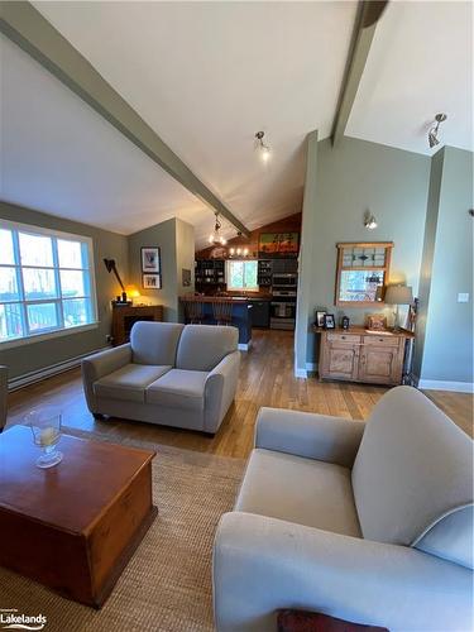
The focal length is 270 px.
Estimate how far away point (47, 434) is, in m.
1.468
